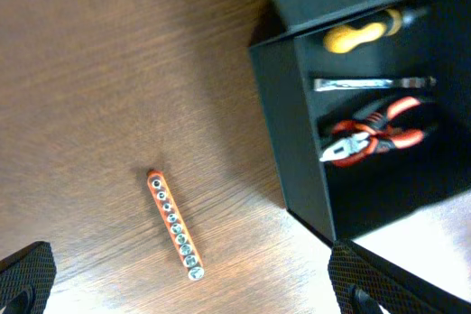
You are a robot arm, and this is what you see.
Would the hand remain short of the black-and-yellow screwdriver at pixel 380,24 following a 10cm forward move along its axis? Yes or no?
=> Yes.
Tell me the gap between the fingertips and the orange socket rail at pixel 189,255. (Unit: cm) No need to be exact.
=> Approximately 21cm.
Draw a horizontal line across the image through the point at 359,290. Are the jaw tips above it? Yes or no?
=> Yes.
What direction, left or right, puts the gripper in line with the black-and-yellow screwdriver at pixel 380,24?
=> Right.
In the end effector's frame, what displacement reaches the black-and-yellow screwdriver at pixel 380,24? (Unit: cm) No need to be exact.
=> 17cm to the right, 6cm up and 22cm forward.
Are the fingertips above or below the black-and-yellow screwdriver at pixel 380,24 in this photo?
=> Below.
